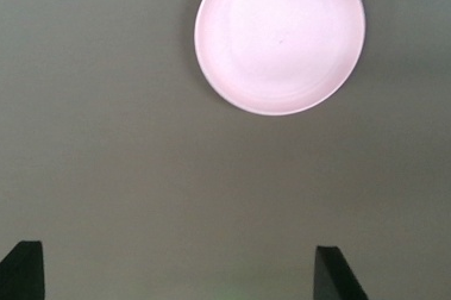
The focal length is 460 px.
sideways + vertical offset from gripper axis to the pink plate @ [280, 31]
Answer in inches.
Right: 3.8 in / up: 4.2 in.

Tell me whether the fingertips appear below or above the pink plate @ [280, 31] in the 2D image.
Below.

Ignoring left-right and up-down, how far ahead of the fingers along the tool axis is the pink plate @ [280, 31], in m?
0.403 m.

